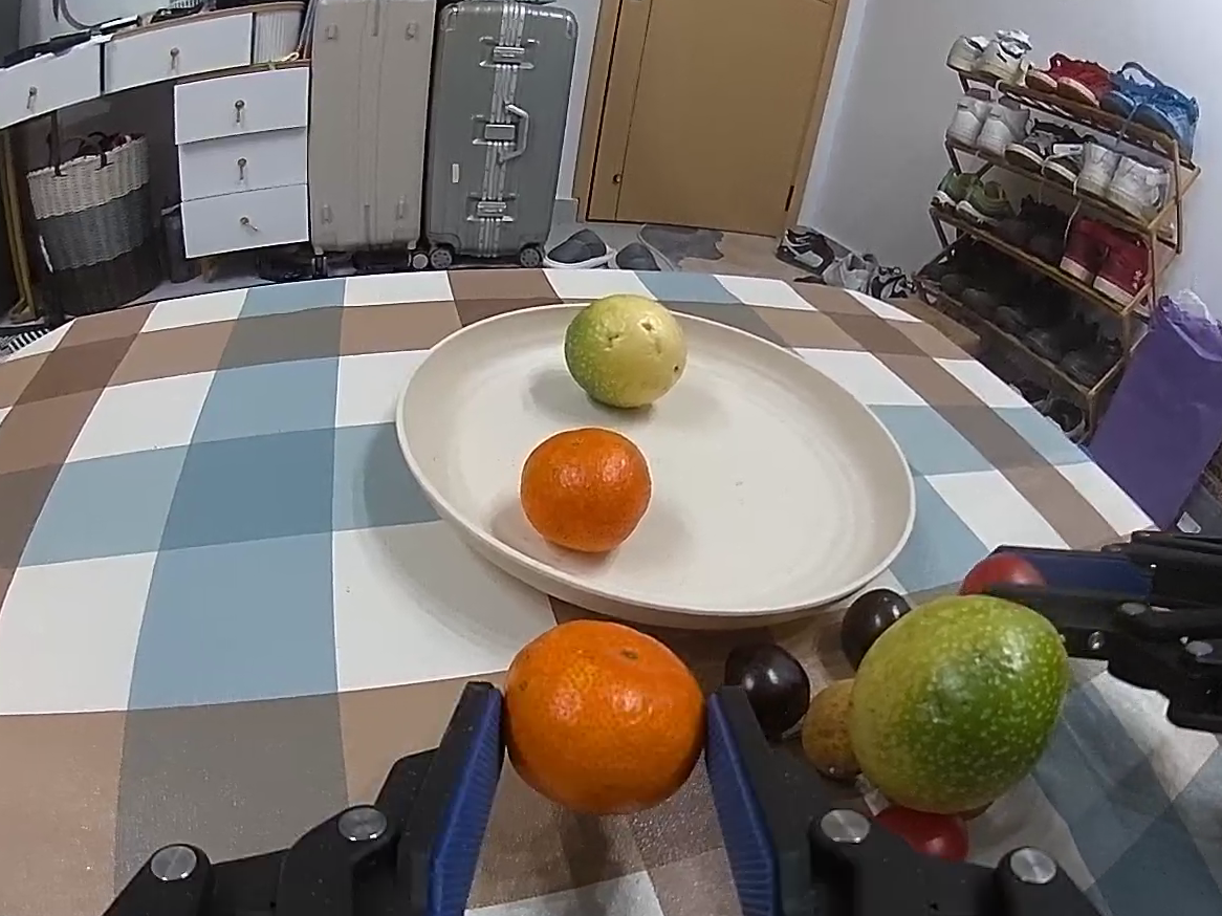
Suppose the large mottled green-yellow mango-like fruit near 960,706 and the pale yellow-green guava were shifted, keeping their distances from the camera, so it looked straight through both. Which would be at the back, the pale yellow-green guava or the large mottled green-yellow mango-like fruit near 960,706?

The pale yellow-green guava.

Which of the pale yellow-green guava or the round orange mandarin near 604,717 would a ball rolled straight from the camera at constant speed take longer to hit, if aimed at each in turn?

The pale yellow-green guava.

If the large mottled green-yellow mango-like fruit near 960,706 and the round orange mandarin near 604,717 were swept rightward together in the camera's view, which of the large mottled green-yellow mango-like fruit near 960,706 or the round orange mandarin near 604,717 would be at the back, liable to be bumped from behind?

The round orange mandarin.

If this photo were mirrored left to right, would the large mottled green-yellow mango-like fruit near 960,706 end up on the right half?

No.

